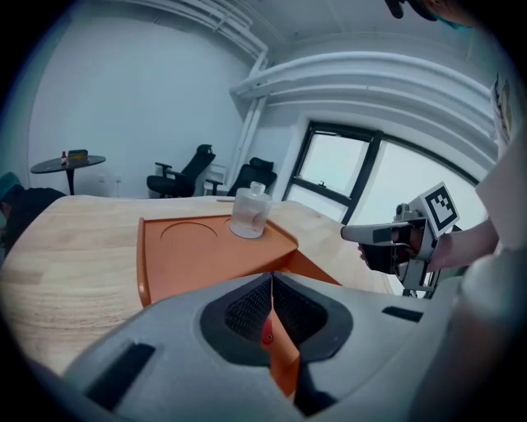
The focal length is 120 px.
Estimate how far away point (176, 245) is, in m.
0.14
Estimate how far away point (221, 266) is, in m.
0.14
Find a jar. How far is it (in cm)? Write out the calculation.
Pixel: (249, 212)
Endpoints: (244, 236), (258, 182)
Size in the image = sqrt((258 - 244)^2 + (236 - 182)^2) = 56 px
Physical size: about 9.3 cm
Distance = focal length * physical size / size in the image = 120 * 9.3 / 56 = 19.9 cm
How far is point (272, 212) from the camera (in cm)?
59.2
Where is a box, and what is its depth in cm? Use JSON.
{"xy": [198, 255], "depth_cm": 13.6}
